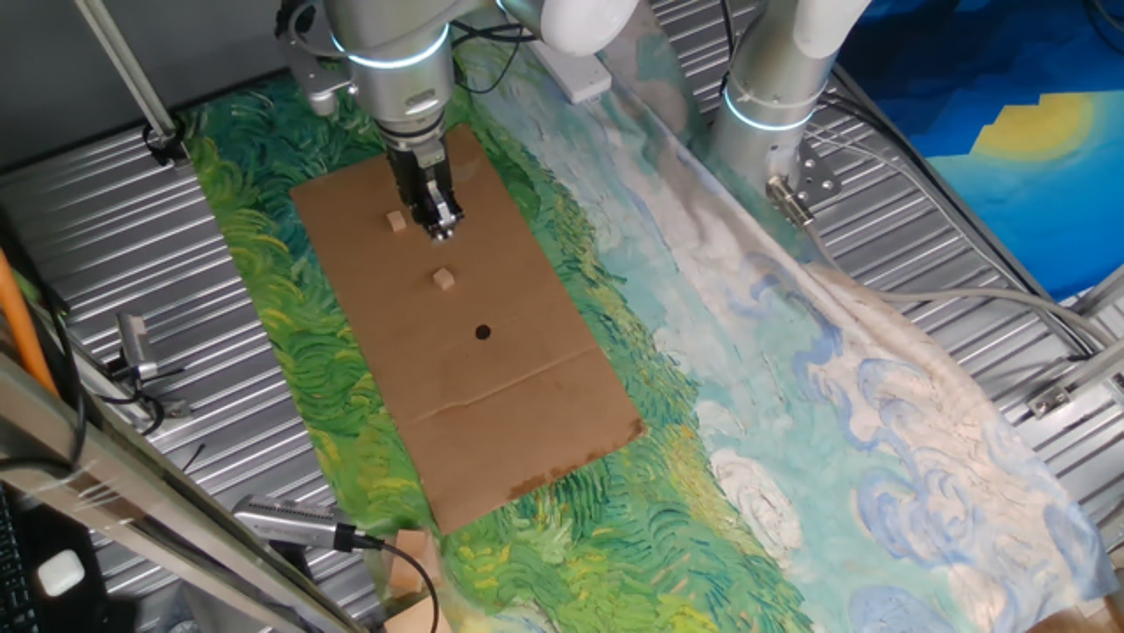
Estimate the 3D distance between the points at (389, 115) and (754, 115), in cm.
53.9
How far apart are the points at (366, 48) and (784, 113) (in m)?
0.601
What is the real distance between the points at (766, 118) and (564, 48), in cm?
50.6
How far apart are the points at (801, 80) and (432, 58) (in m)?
0.517
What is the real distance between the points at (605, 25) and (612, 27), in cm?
1.1
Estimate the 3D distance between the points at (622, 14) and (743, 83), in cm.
44.0
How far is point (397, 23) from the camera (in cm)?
64.6
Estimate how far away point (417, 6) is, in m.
0.642
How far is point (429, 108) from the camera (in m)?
0.743
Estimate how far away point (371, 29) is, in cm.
64.5
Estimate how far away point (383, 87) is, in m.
0.706
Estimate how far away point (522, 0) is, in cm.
63.3
